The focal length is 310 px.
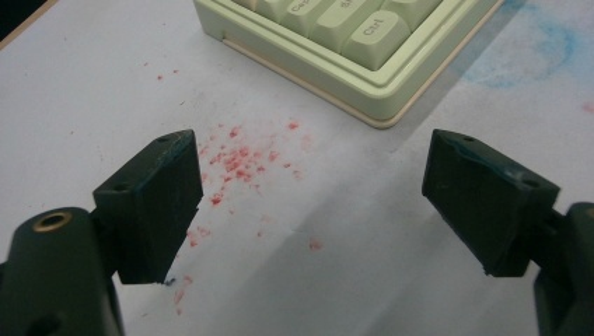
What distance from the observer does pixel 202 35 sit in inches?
8.02

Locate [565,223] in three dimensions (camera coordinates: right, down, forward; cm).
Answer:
(5.8, 1.2, 6.5)

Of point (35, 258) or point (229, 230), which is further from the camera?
point (229, 230)

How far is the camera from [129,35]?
0.236m

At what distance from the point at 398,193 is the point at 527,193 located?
5.1 centimetres

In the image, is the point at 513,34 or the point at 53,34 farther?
the point at 53,34

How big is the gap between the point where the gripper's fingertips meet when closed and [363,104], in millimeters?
33

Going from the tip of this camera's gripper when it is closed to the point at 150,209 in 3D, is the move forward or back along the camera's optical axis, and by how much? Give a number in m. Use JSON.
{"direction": "back", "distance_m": 0.035}

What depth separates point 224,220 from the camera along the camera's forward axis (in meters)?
0.135

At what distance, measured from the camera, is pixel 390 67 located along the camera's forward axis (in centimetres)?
11.5

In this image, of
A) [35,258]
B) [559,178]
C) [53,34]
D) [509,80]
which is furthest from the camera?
[53,34]

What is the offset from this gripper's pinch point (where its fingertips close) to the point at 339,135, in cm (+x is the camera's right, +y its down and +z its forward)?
(1.4, -1.0, 2.8)

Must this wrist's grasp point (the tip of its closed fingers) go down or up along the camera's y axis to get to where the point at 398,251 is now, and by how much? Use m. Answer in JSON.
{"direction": "down", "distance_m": 0.034}

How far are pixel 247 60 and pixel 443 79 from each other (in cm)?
10.6

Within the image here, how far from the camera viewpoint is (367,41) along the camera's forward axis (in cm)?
11.4

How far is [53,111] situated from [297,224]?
0.216 m

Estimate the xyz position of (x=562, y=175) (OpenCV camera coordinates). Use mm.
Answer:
(88, 2, 100)

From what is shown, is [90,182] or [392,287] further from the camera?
[90,182]

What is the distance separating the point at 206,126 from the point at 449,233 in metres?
0.126

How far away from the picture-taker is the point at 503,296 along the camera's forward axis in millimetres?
92

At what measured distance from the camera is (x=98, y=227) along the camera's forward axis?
0.230 ft

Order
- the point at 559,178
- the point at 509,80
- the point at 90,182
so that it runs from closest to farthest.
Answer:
1. the point at 559,178
2. the point at 509,80
3. the point at 90,182

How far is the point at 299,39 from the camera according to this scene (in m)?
0.134

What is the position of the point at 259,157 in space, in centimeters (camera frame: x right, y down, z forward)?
(-1.8, -0.5, 14.4)

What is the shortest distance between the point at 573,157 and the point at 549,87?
0.030m

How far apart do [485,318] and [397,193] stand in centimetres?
4.7

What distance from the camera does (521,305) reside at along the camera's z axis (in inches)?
3.52
